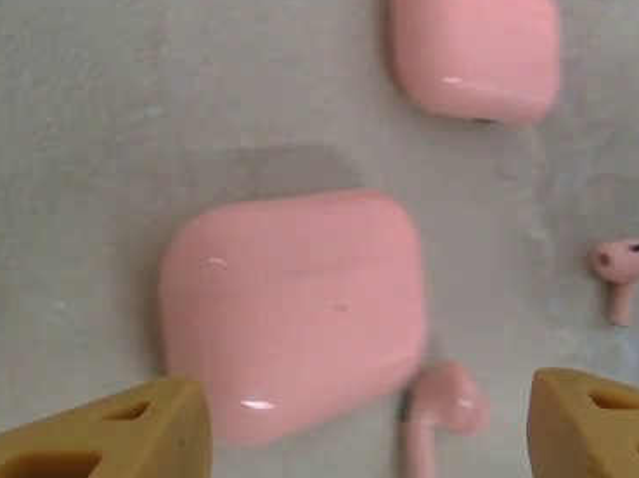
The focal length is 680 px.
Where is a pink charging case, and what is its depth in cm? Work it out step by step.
Position in the image: (293, 307)
Opposite edges: (281, 200), (306, 427)
Size in the image = sqrt((306 - 281)**2 + (427 - 200)**2) = 228 px
Real size ~ 4.3 cm
Distance from the camera = focal length * real size / size in the image = 680 * 4.3 / 228 = 12.8 cm
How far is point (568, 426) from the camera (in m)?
0.08
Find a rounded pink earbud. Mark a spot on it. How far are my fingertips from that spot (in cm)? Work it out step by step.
Where the fingertips would meet: at (364, 401), depth ~ 9.4 cm
Rounded pink earbud: at (444, 397), depth ~ 16.2 cm
Ahead = object depth - fingertip depth = 16.2 - 9.4 = 6.8 cm
Right of the fingertips ~ 2.0 cm
Down from the fingertips ~ 2.4 cm
Straight-line distance = sqrt(ahead**2 + right**2 + down**2) = sqrt(6.8**2 + 2.0**2 + 2.4**2) = 7.5 cm
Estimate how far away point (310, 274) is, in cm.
12.7
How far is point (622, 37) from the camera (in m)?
0.27
